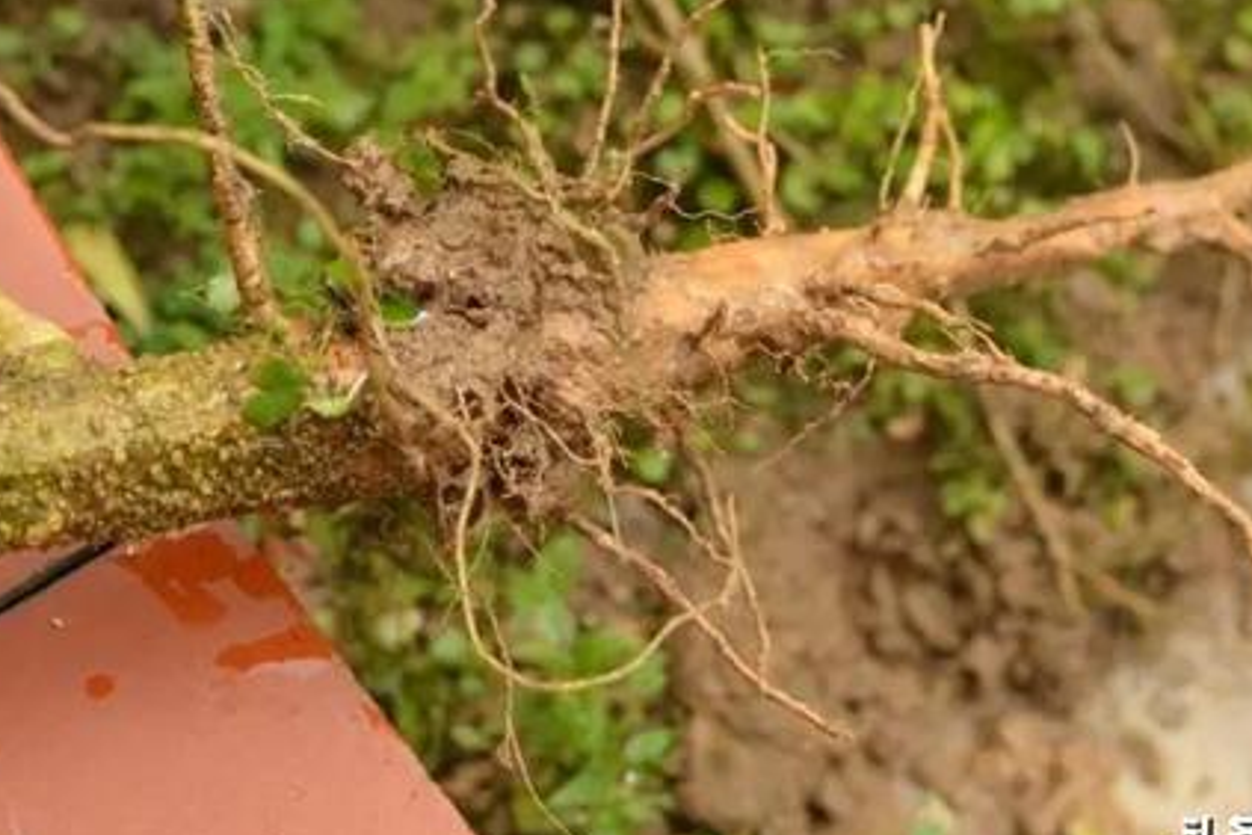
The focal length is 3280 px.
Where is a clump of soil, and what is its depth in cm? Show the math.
Position in the image: (507, 315)
Edge pixels: (377, 149), (587, 460)
Apparent size = √((587 - 377)² + (460 - 149)²) = 375 px
True size ≈ 6.3 cm
Depth = focal length · true size / apparent size = 3280 · 6.3 / 375 = 55.1 cm
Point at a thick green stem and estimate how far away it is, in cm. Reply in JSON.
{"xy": [42, 466], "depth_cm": 52.4}
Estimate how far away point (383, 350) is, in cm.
52.5
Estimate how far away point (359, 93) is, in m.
0.705
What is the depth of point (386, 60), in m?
0.712
